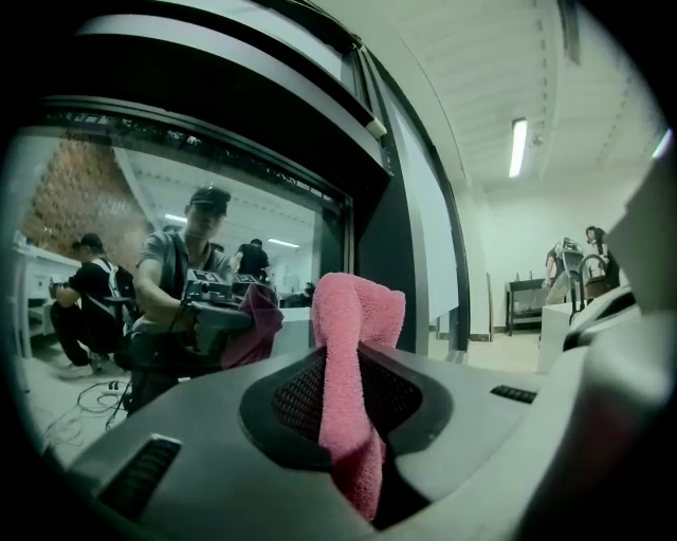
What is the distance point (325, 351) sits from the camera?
90 millimetres

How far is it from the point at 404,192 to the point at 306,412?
0.845 feet

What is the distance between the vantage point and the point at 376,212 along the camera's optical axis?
23.8 centimetres

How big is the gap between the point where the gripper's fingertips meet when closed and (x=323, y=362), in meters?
0.030

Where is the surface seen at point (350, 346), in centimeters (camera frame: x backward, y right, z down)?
(-9.1, 0.7, 4.7)

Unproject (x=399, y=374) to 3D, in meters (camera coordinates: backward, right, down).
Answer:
(-0.059, 0.026, 0.045)

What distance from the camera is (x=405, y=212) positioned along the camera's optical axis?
203mm

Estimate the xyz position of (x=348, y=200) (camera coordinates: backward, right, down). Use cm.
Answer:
(-26.9, 1.6, -12.2)

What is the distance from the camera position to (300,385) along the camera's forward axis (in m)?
0.067

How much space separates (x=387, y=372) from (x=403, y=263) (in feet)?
0.502

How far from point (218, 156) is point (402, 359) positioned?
27.2 centimetres

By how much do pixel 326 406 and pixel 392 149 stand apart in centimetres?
33.7

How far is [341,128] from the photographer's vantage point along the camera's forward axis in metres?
0.147

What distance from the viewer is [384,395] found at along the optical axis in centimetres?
6.6

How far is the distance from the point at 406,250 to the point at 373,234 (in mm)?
61

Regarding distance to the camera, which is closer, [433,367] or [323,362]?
[433,367]

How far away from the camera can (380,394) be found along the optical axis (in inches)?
2.73

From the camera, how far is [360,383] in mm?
86

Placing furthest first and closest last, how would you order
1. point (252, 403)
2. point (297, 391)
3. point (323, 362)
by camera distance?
point (323, 362) → point (297, 391) → point (252, 403)

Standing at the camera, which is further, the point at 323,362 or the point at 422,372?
the point at 323,362

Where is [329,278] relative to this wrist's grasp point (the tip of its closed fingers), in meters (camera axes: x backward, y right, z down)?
(0.001, -0.015, -0.047)

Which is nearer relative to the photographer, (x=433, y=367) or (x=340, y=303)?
(x=433, y=367)

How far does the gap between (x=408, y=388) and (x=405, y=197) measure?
0.733 ft

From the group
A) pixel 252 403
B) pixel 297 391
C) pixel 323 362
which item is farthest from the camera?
pixel 323 362

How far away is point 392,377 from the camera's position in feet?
0.203

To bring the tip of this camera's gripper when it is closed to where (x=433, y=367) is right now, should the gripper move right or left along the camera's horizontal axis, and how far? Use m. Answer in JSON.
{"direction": "right", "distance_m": 0.033}
